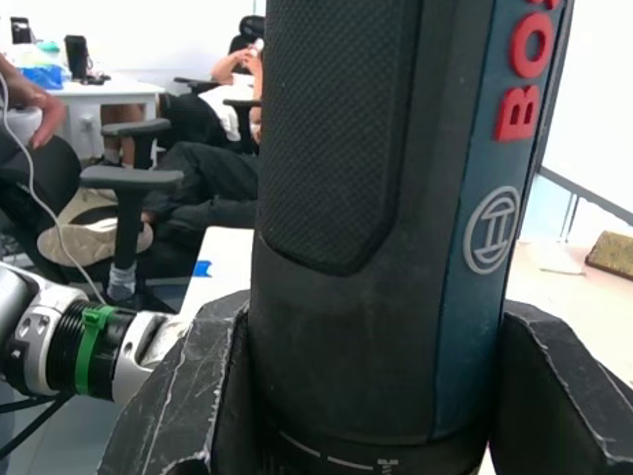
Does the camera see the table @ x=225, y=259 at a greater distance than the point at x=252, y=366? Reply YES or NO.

YES

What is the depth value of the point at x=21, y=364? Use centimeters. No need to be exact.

32 centimeters

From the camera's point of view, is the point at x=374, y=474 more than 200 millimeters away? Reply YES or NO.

NO

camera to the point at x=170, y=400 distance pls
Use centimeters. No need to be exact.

6 centimeters

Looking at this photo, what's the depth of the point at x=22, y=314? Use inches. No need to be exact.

13 inches

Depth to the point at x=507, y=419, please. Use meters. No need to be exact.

0.08 meters

